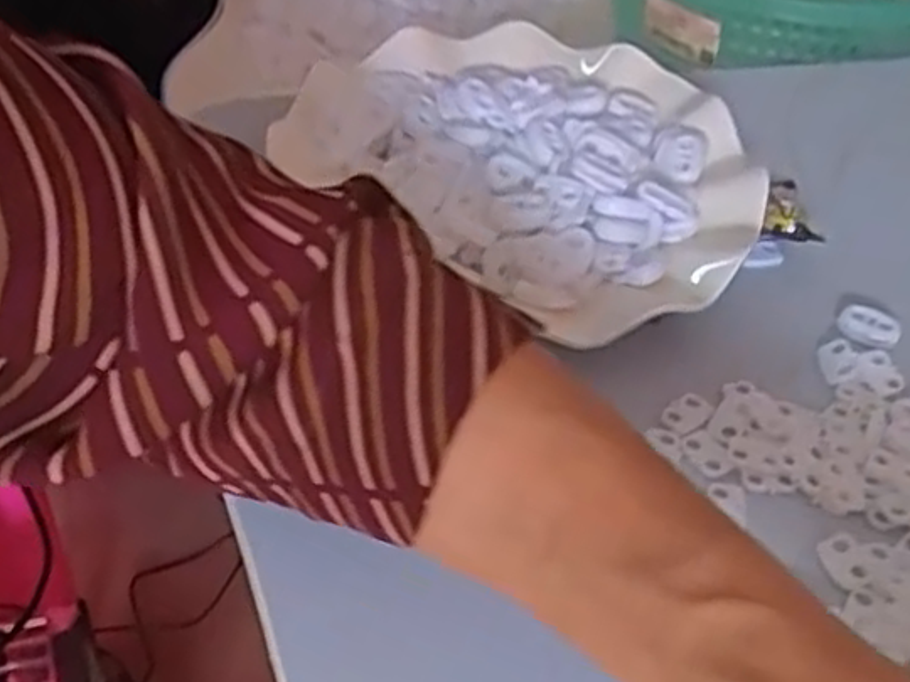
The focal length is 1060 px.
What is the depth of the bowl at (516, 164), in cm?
41.5
